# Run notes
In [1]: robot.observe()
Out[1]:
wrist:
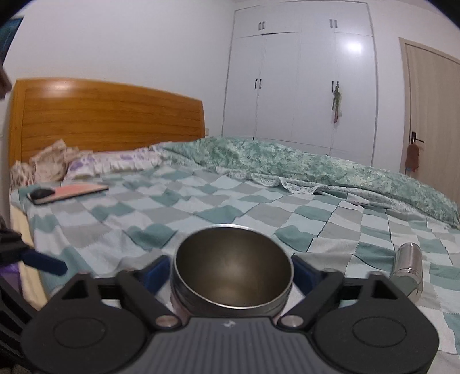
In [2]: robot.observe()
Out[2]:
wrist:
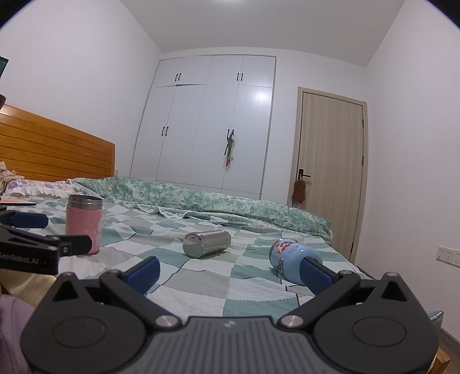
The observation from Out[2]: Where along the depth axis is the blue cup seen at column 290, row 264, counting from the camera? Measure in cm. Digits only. 38.6
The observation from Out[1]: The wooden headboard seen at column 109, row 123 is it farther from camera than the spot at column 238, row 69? No.
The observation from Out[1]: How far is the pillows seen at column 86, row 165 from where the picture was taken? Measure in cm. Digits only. 80.4
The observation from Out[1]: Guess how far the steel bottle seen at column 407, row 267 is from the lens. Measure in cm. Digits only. 22.5
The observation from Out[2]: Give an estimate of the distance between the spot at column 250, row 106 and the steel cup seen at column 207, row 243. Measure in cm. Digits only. 227.6
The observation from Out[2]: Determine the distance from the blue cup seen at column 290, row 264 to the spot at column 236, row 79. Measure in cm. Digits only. 265.2
